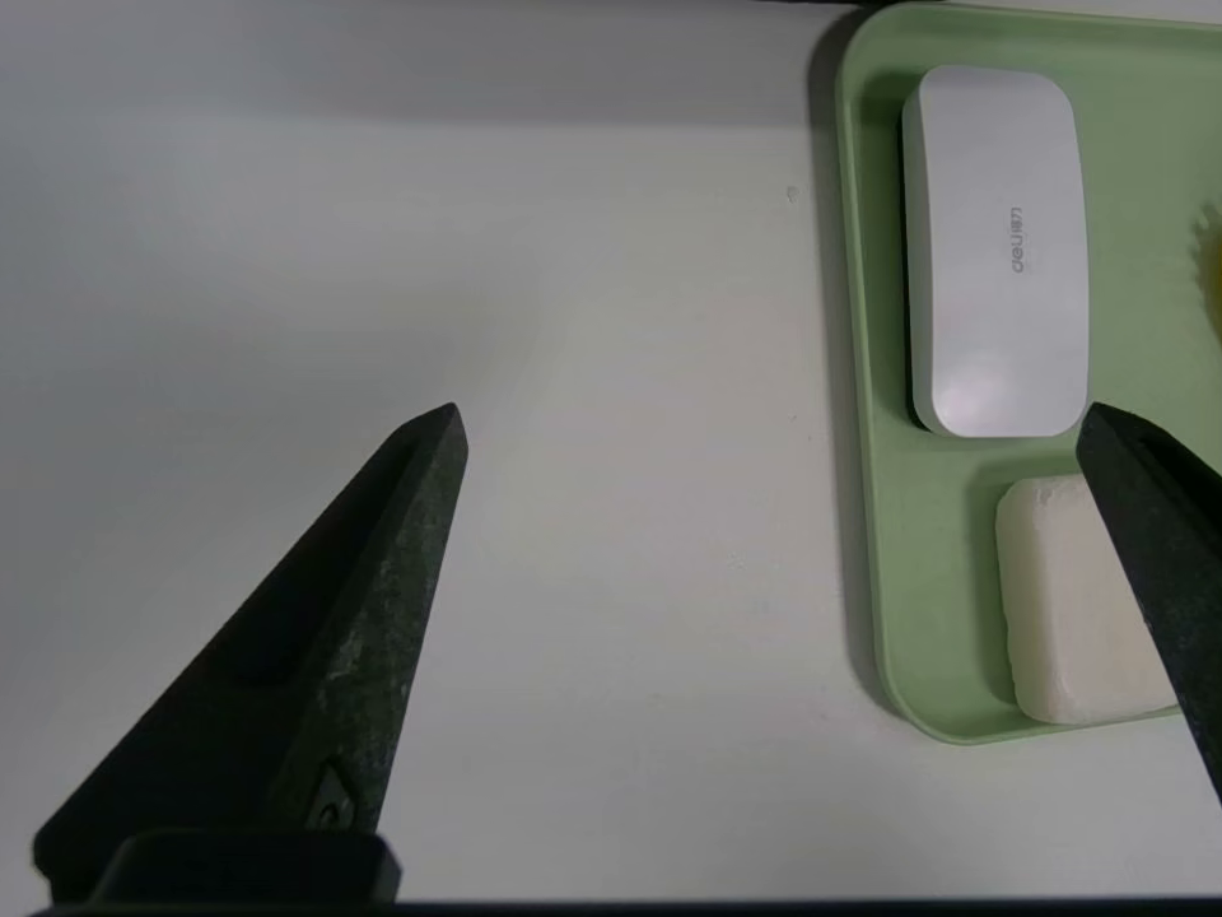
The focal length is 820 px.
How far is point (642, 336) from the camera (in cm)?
28.6
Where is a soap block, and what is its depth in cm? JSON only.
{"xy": [1088, 670], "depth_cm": 27.9}
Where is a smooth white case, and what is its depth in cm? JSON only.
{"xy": [992, 148], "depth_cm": 28.1}
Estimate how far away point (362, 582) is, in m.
0.09
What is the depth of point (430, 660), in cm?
26.5
